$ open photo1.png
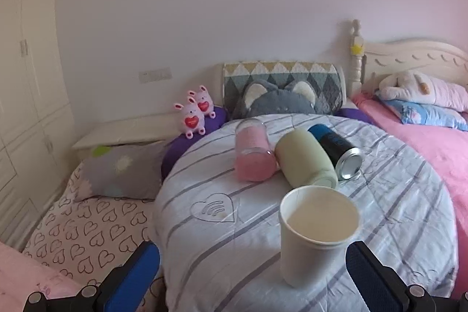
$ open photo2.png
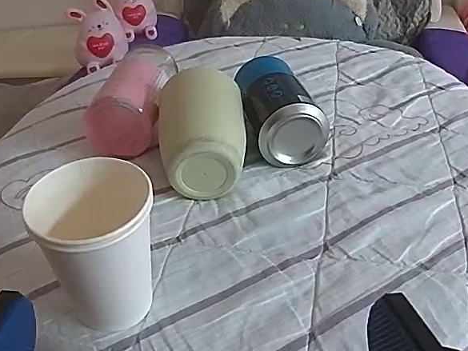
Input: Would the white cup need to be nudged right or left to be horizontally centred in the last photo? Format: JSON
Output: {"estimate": "right"}
